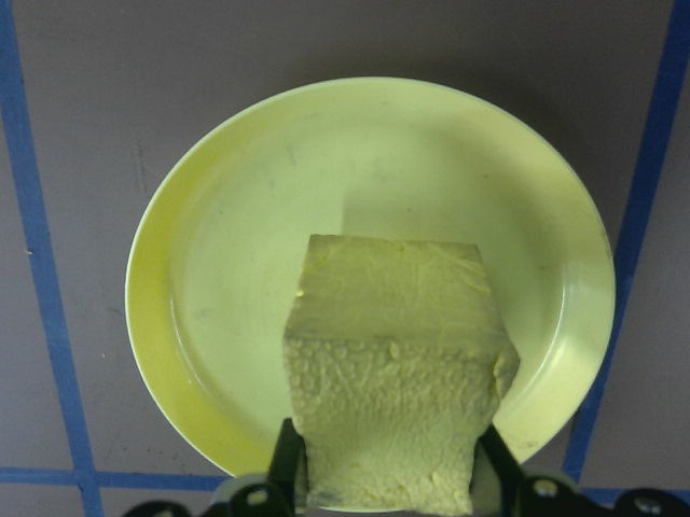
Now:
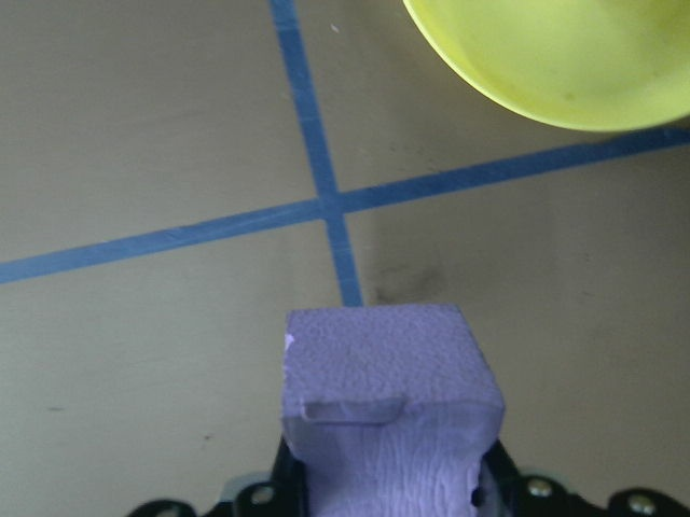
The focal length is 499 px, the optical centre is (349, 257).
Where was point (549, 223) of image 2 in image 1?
out of view
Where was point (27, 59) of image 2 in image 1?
out of view
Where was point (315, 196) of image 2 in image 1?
[72, 469]
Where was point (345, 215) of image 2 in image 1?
[100, 489]
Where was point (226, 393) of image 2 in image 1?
out of view
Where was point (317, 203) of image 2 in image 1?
[74, 474]
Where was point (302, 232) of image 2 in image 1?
[59, 491]
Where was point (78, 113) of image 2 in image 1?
out of view
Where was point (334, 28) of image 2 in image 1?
[100, 353]
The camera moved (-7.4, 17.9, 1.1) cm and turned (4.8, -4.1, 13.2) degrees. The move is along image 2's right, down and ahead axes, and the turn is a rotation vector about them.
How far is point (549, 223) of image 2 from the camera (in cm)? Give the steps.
In image 1: out of view, so can't triangulate
Estimated depth: about 23.4 cm
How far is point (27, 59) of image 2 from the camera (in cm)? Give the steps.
In image 1: out of view, so can't triangulate
Estimated depth: about 21.3 cm
